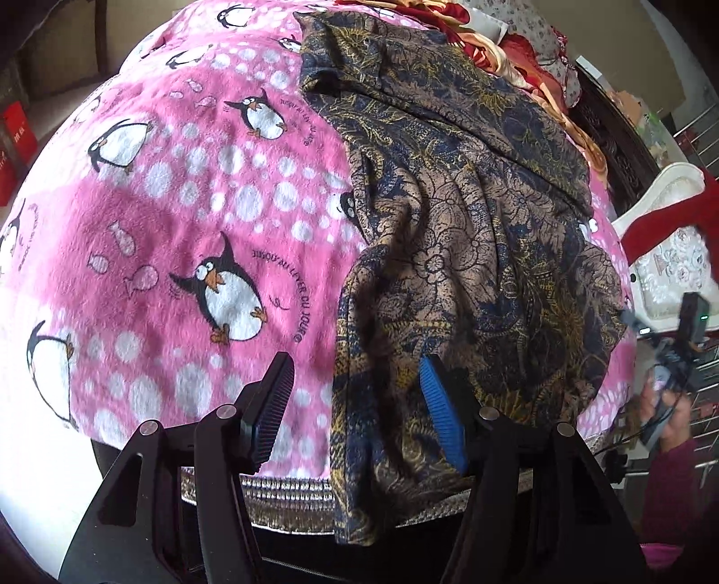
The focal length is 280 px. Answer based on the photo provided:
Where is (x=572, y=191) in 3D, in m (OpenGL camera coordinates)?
(0.317, 0.151, -0.292)

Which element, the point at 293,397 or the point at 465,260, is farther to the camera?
the point at 465,260

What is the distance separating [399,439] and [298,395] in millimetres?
60

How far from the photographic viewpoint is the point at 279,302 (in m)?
0.142

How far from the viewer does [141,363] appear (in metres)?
0.096

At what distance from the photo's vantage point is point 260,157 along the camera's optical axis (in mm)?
160

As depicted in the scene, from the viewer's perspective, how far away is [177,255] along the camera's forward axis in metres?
0.122

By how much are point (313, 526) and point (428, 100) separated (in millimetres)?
346

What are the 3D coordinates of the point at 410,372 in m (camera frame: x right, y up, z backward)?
(0.031, -0.044, -0.151)

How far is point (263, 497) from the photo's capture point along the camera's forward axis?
110 mm

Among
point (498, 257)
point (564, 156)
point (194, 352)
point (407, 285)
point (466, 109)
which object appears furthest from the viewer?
point (564, 156)

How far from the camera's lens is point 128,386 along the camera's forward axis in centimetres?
8.9

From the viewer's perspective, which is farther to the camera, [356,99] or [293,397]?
[356,99]

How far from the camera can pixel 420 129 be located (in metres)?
0.210

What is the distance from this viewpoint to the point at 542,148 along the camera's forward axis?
291mm

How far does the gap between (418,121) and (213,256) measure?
0.205 m

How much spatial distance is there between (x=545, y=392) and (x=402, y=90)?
303 millimetres

